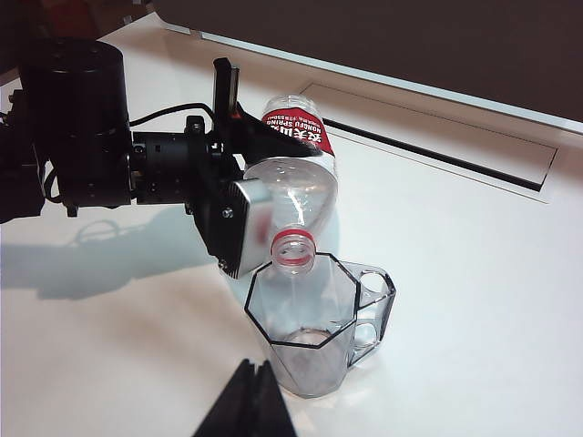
<question>Please report the distance between the lens and the bottle at pixel (302, 184). Roughly is fine. Spell it out.</question>
<answer>Thirty centimetres</answer>
<question>distance left right from fingers to the bottle at pixel (302, 184)? Roughly is fine. Spell it out.</question>
<answer>One centimetre right</answer>
